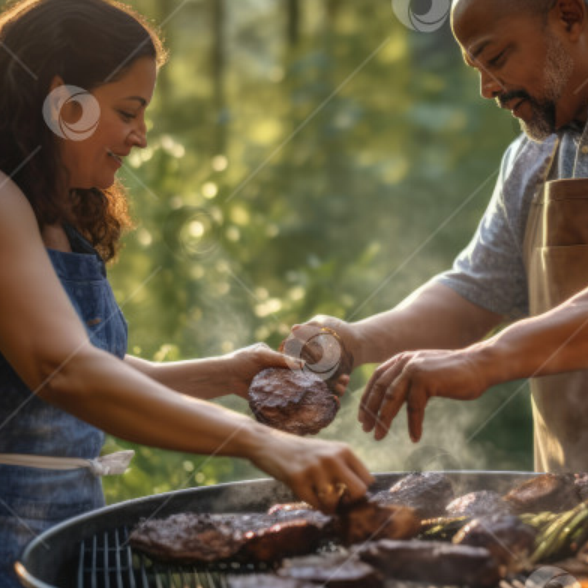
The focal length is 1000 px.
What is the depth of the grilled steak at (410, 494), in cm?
290.2
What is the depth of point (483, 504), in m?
2.746
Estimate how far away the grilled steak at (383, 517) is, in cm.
255.7
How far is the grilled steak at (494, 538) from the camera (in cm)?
239.8
